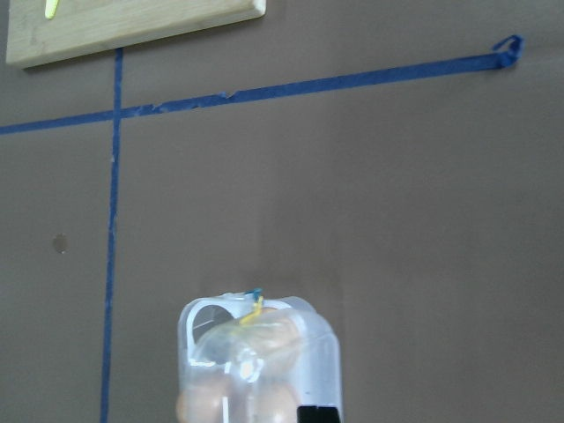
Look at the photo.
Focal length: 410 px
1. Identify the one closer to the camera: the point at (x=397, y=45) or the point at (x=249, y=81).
The point at (x=397, y=45).
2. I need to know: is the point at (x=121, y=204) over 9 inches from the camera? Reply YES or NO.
YES.
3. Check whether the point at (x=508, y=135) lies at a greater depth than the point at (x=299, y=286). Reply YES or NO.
NO.
